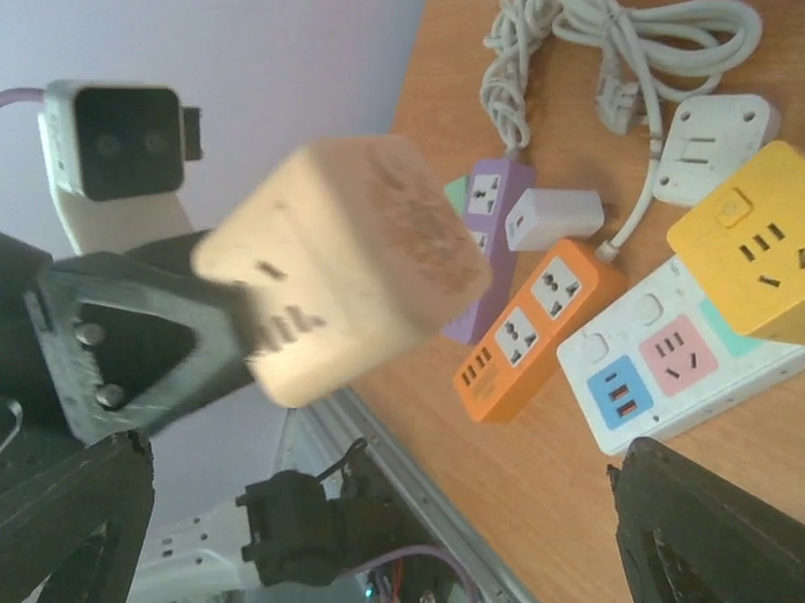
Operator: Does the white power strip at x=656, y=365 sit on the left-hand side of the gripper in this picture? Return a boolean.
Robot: false
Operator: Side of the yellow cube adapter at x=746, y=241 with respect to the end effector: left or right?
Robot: right
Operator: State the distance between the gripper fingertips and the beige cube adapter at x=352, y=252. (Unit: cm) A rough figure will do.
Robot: 5 cm
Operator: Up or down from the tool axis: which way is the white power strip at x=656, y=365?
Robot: down
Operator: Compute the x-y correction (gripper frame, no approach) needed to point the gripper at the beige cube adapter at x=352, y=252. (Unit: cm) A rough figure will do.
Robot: left by 1 cm / up by 2 cm
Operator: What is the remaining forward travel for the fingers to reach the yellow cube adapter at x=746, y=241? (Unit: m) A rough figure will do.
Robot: 0.13 m
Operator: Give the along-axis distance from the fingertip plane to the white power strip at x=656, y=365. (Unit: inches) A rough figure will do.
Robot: 7 in
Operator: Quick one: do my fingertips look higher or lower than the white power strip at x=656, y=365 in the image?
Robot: lower
